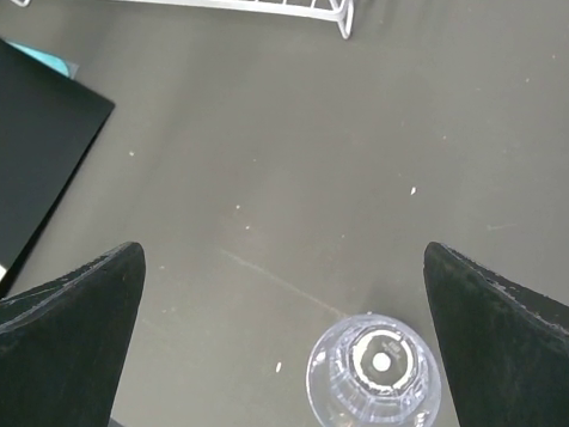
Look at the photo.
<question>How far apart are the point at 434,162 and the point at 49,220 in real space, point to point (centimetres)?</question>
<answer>39 cm.</answer>
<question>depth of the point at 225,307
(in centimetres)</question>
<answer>42 cm.</answer>
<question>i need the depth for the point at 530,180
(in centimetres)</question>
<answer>36 cm.</answer>
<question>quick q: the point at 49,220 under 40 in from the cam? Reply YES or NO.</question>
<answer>YES.</answer>
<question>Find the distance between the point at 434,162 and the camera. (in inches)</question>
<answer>15 in.</answer>
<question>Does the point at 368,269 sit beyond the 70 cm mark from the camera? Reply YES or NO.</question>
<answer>NO.</answer>
